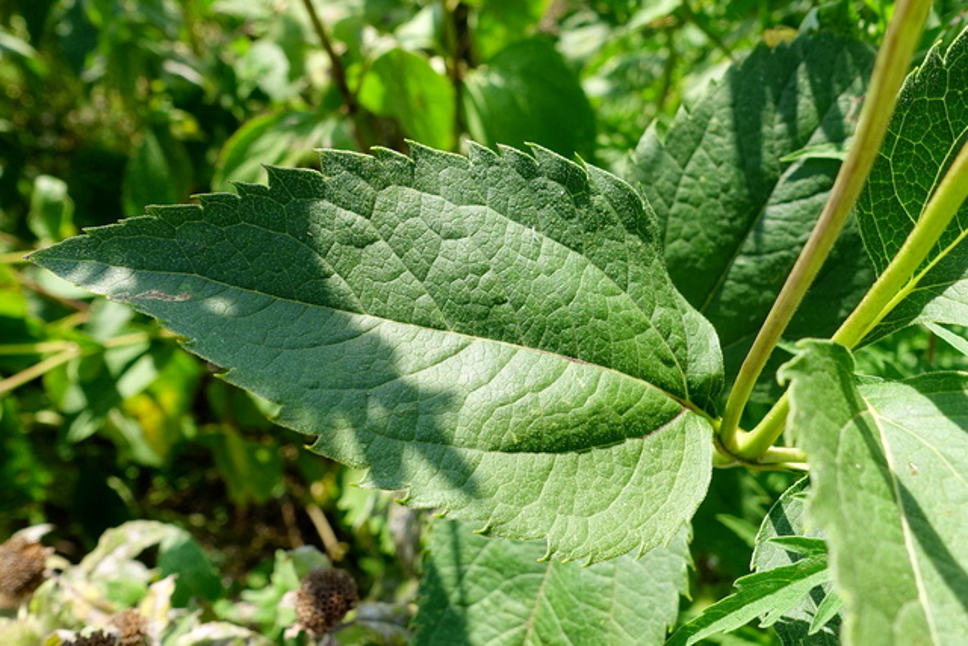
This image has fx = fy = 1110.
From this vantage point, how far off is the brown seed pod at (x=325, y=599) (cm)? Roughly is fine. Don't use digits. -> twenty-eight centimetres
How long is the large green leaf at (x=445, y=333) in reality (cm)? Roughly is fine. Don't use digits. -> twelve centimetres
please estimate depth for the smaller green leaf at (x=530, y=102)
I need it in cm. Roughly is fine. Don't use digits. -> thirty-five centimetres
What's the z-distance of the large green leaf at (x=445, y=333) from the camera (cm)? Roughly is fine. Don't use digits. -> twenty centimetres
